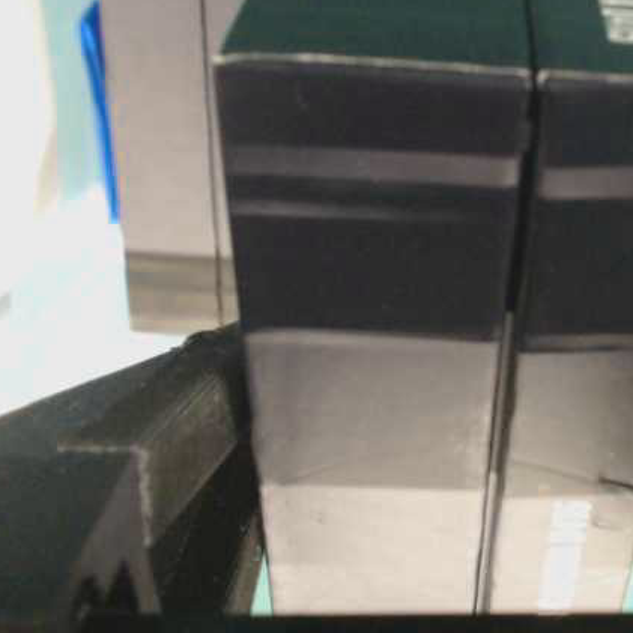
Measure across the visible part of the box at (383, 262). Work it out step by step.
True span ≈ 3.1 cm
Endpoints: (236, 262), (511, 262)
Apparent span = 511 − 236 = 275 px
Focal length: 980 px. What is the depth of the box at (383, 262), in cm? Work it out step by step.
Distance from the camera = focal length × true span ÷ apparent span = 980 × 3.1 ÷ 275 = 11.0 cm
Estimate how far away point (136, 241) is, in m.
0.318
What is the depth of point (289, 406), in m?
0.123
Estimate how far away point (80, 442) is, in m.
0.095
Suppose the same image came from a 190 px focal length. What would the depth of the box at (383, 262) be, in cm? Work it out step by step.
Distance from the camera = focal length × true span ÷ apparent span = 190 × 3.1 ÷ 275 = 2.1 cm
